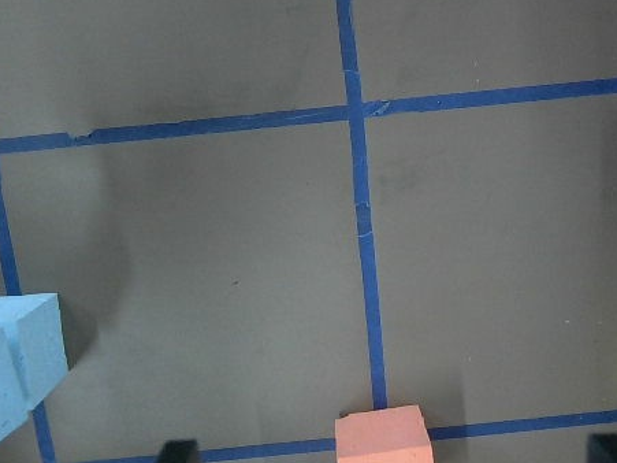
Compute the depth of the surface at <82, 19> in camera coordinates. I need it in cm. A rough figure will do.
41

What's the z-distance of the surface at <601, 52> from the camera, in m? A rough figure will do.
0.40

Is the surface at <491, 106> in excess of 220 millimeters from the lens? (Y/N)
Y

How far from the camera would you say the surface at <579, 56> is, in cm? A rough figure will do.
41

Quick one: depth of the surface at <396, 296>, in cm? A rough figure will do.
44

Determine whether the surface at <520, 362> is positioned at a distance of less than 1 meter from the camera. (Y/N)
Y

